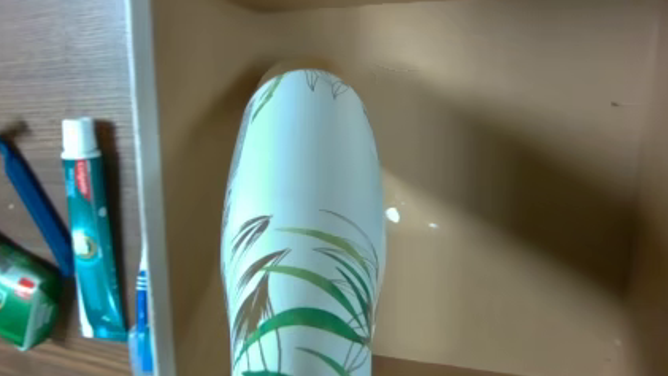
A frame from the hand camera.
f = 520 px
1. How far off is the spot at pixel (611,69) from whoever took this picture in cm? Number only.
22.6
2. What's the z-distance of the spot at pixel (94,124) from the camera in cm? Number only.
31.4
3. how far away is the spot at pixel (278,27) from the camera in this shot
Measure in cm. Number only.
26.8
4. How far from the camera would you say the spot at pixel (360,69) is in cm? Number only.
25.9
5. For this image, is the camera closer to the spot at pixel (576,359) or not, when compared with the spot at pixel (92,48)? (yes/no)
Yes
